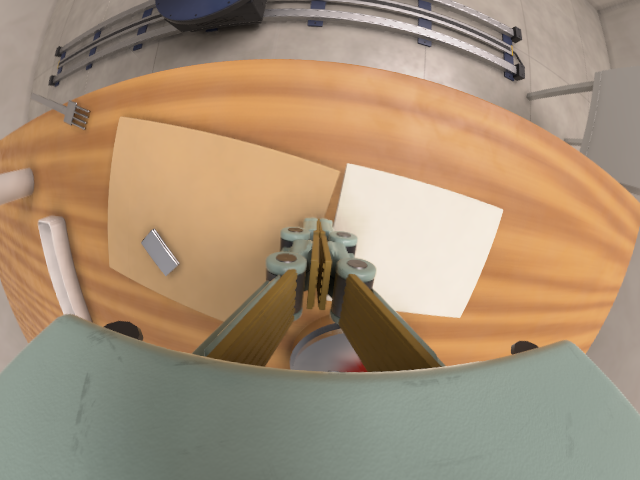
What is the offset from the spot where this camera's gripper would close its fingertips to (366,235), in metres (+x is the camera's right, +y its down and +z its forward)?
(0.046, -0.007, 0.028)

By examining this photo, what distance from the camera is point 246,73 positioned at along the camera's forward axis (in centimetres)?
18.4

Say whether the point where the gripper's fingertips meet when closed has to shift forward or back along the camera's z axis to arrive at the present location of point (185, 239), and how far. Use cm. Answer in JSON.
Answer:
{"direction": "forward", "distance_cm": 3.0}

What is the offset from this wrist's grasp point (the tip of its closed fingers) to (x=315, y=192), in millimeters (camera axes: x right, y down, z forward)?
(-1, -44, 11)

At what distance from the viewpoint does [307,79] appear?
186 millimetres

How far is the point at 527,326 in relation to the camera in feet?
0.876

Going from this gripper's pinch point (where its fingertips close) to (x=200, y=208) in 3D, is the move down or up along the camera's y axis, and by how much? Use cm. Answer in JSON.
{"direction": "up", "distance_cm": 3.4}

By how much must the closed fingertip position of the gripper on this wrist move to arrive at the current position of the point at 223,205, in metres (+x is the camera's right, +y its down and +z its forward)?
(-0.089, -0.035, 0.017)

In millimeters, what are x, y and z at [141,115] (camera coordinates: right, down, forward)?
(-197, -137, 194)

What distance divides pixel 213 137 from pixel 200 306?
7.37 inches

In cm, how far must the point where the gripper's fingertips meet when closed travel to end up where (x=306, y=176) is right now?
5.9

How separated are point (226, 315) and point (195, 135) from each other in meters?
0.196

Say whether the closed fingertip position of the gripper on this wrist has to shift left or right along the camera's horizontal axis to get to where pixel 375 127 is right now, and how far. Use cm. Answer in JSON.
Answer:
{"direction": "right", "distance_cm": 5.2}

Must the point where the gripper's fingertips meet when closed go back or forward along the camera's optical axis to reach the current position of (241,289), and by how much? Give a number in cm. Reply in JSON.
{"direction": "forward", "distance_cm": 4.6}

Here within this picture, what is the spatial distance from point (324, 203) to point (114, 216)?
0.840ft

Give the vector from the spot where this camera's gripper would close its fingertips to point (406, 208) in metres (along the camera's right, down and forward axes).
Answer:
(0.084, -0.032, 0.018)

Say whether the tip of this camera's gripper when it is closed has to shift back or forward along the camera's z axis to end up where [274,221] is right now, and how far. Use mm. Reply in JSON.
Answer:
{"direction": "forward", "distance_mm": 21}

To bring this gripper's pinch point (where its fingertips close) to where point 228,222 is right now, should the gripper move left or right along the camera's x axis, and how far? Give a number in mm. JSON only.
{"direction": "left", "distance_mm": 85}

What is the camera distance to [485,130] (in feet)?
0.624

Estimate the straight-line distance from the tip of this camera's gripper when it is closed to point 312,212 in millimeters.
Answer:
32
